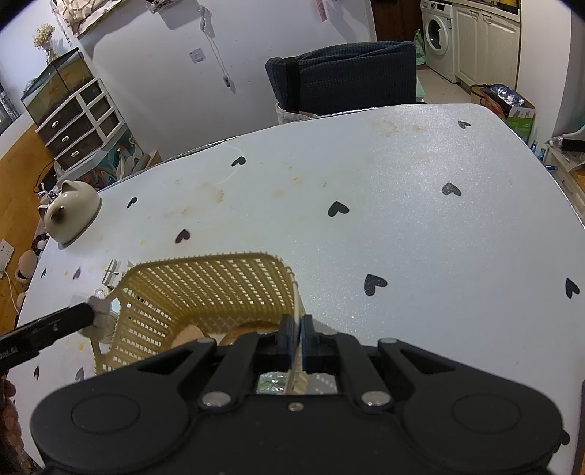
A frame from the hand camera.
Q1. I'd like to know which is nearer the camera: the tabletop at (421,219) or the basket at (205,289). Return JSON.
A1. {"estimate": "basket"}

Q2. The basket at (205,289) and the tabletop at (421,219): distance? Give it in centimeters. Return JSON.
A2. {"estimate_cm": 25.6}

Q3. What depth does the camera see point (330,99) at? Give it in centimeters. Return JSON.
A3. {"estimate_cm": 59.8}

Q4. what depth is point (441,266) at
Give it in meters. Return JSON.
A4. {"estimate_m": 0.268}

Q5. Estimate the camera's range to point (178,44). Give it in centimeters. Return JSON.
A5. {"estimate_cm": 75.7}

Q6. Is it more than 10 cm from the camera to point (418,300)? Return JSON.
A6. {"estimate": true}

